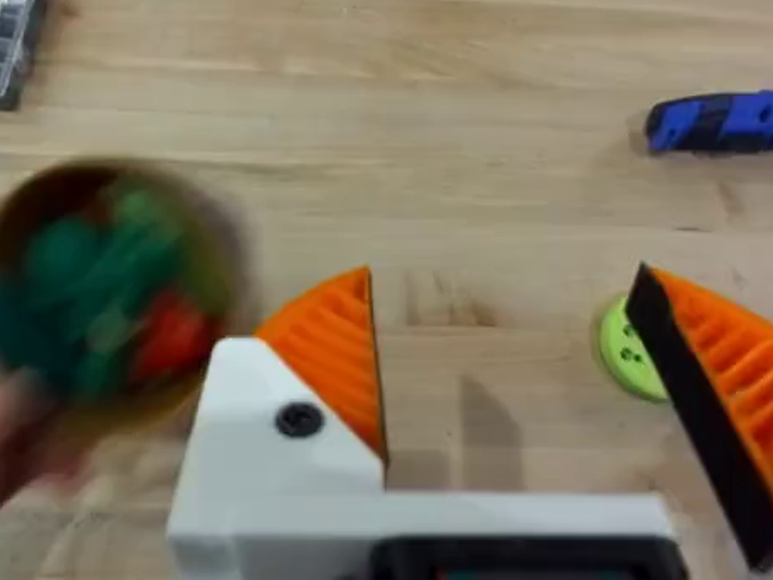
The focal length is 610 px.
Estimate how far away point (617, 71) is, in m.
0.574
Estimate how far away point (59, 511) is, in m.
0.479
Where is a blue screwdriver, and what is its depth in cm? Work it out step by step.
Pixel: (746, 123)
Edges: (767, 91), (770, 148)
Apparent span = √((770 - 767)² + (148 - 91)²) = 57 px
Actual span ≈ 4.9 cm
Depth = focal length · actual span / apparent span = 610 · 4.9 / 57 = 52.4 cm
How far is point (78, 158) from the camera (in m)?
0.523
